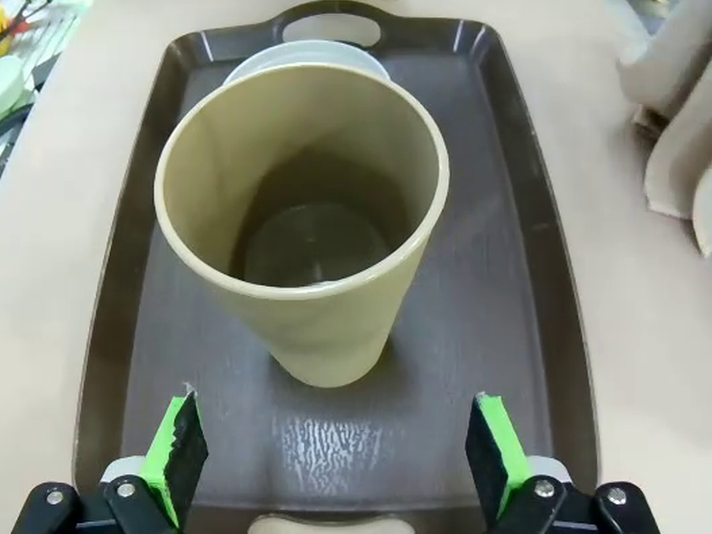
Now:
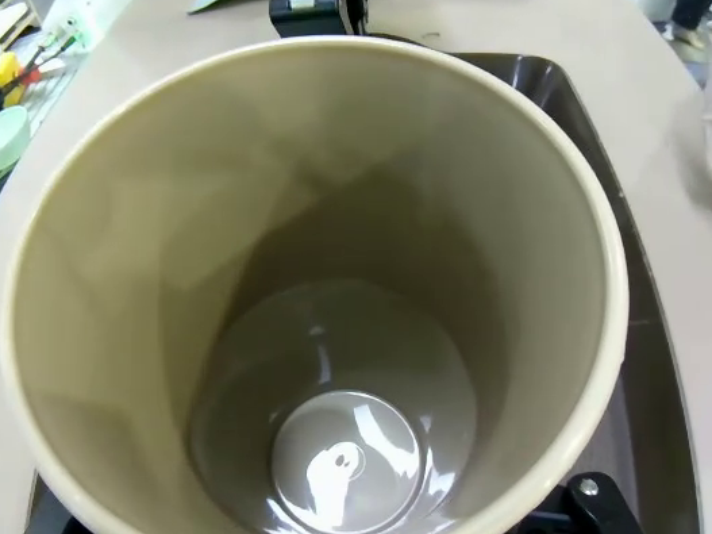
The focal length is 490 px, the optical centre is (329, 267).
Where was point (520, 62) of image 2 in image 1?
[462, 26]
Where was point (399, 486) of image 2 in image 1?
hidden
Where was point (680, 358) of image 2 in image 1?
[576, 256]
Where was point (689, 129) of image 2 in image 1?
[606, 82]
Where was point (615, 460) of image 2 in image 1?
[522, 324]
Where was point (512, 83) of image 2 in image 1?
[455, 42]
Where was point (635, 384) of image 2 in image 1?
[537, 270]
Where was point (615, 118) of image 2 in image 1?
[540, 72]
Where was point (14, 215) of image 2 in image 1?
[36, 151]
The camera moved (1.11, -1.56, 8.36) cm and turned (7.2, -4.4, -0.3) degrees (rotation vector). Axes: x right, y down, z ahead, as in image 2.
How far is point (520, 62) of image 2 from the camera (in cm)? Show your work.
In image 1: (462, 26)
Lens distortion: too large to triangulate
Estimated depth: about 30.1 cm
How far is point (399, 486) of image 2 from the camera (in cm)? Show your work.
In image 1: hidden, so can't triangulate
Estimated depth: about 14.3 cm
